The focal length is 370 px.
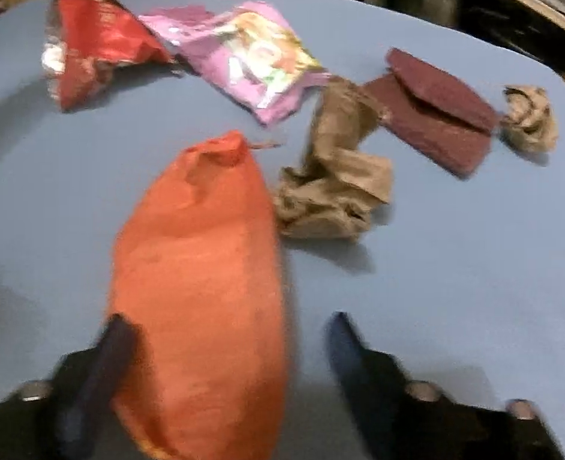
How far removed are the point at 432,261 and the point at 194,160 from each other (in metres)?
0.114

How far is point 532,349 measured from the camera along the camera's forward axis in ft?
0.429

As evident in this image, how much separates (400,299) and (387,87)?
0.459ft

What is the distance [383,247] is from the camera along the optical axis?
15.5 centimetres

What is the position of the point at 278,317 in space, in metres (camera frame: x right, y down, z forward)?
(-0.001, 0.028, 0.115)

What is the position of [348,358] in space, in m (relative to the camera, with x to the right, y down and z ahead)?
(0.019, 0.035, 0.097)

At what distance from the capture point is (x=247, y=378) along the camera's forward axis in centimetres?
10.2

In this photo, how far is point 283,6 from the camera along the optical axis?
0.299m

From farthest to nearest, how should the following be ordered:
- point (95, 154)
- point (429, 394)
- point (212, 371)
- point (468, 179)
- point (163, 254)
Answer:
point (468, 179) → point (95, 154) → point (163, 254) → point (212, 371) → point (429, 394)

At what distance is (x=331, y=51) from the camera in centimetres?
25.7

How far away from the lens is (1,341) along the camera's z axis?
10.4 centimetres

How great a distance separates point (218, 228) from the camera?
0.132 meters

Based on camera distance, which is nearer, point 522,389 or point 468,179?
point 522,389

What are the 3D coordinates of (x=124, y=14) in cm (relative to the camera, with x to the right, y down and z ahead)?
(-9.6, -13.8, 18.9)

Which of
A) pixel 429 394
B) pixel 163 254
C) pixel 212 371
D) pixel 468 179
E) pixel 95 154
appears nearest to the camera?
pixel 429 394

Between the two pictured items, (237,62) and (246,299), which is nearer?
(246,299)

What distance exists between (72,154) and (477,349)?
21.1cm

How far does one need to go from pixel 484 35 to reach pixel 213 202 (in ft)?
2.529

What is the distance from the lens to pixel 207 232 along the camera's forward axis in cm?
13.1

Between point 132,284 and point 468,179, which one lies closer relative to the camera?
point 132,284

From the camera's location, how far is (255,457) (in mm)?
93

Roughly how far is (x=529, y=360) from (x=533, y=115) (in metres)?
0.158

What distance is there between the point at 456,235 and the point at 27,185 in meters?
0.212
